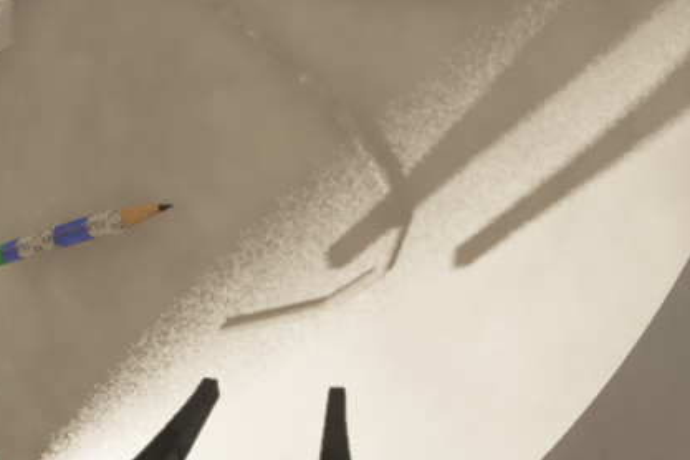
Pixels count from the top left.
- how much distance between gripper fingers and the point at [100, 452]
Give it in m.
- 0.171 m away.
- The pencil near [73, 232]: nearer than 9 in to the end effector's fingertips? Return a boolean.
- true
